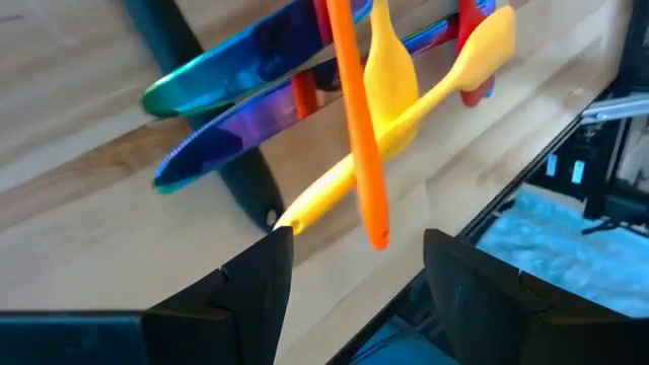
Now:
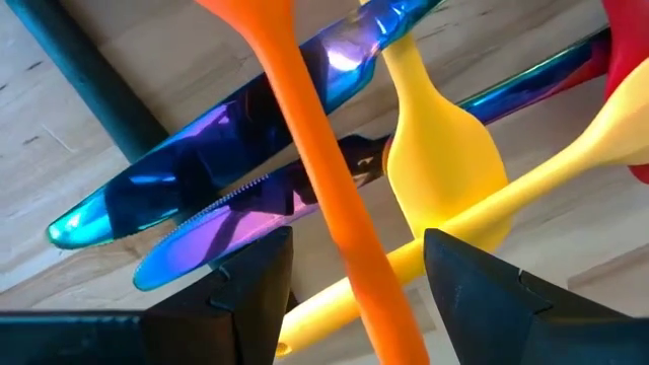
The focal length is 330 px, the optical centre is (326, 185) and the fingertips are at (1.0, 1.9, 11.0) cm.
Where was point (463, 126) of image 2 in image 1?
[402, 54]
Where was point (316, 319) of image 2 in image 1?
[320, 200]
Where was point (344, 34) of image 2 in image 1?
out of view
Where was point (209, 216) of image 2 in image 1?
[228, 120]
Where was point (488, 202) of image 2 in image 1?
[413, 108]
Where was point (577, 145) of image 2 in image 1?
[450, 75]
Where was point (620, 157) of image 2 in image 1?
[464, 84]
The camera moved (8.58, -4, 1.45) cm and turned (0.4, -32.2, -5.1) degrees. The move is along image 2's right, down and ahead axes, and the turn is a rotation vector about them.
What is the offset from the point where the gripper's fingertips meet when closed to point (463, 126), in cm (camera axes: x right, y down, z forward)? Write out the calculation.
Same point in image 1: (402, 54)
Lens distortion: small
With the camera's turn undone = (402, 54) rotated by (-0.4, 32.2, 5.1) degrees = (676, 26)
Shift in x = 676 - 463 = 213 px
Pixels from centre = 676 - 326 = 350 px
Depth = (focal length * move right - pixels from centre * move ahead) / shift = (330 * 8.58 - 350 * 1.45) / 213 = (2831.4 - 507.5) / 213 = 2323.9 / 213 = 10.9 cm
Right of the camera = (x - centre x) * depth / focal length = (463 - 326) * 10.9 / 330 = 4.5 cm
Down from the camera = (y - centre y) * depth / focal length = (126 - 185) * 10.9 / 330 = -1.9 cm
Offset = (right, down, depth) - fingertips = (4.5, -1.9, 10.9) - (1.0, 1.9, 11.0) = (3.5, -3.8, -0.1) cm
Between the fingers? no
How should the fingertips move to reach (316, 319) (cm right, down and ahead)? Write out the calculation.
Same point in image 1: (320, 200)
Lens distortion: small
With the camera's turn undone = (320, 200) rotated by (-0.4, 32.2, 5.1) degrees = (523, 214)
Shift in x = 523 - 316 = 207 px
Pixels from centre = 523 - 326 = 197 px
Depth = (focal length * move right - pixels from centre * move ahead) / shift = (330 * 8.58 - 197 * 1.45) / 207 = (2831.4 - 285.65) / 207 = 2545.75 / 207 = 12.3 cm
Right of the camera = (x - centre x) * depth / focal length = (316 - 326) * 12.3 / 330 = -0.4 cm
Down from the camera = (y - centre y) * depth / focal length = (319 - 185) * 12.3 / 330 = 5.0 cm
Offset = (right, down, depth) - fingertips = (-0.4, 5.0, 12.3) - (1.0, 1.9, 11.0) = (-1.4, 3.1, 1.3) cm
Between the fingers? no
